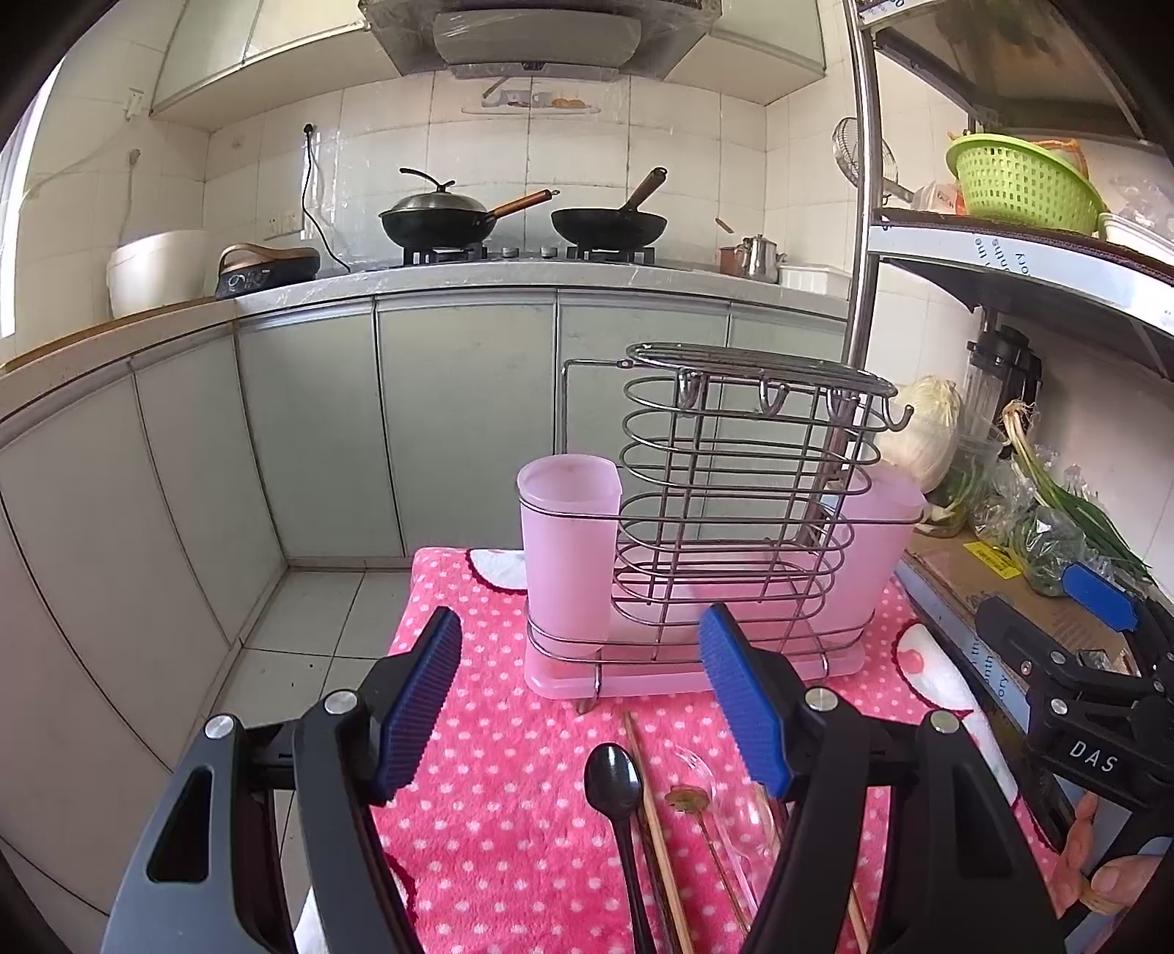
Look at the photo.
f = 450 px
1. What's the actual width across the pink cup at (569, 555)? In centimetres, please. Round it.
5 centimetres
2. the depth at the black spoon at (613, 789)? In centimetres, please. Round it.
23 centimetres
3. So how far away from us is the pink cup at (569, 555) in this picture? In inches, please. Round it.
10 inches
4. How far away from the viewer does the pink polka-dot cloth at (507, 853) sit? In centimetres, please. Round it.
20 centimetres
